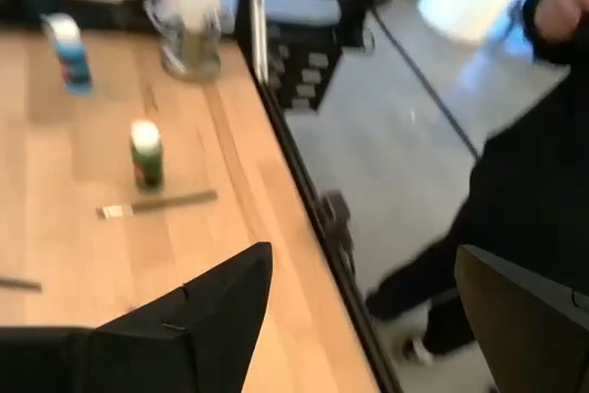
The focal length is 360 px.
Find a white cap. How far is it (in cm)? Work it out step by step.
Location: (144, 130)
Edge pixels: (145, 120), (145, 153)
Size in the image = 153 − 120 = 33 px
Actual size ≈ 3.7 cm
Depth = focal length × actual size ÷ size in the image = 360 × 3.7 ÷ 33 = 40.4 cm
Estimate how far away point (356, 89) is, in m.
2.293
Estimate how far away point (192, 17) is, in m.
0.548
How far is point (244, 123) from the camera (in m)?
0.601
